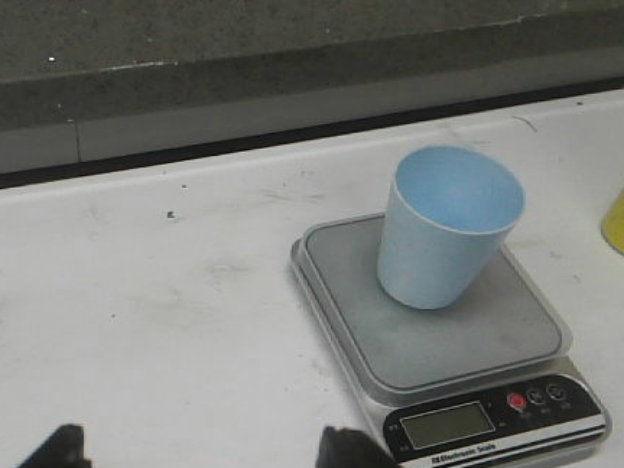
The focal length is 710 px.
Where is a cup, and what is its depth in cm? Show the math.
Position in the image: (455, 201)
Opposite edges: (387, 291), (485, 155)
Apparent size = √((485 − 387)² + (291 − 155)²) = 168 px
True size ≈ 9.9 cm
Distance from the camera = focal length × true size ÷ apparent size = 710 × 9.9 ÷ 168 = 41.8 cm
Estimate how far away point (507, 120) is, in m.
0.656
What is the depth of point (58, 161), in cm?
56.4
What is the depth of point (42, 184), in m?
0.564
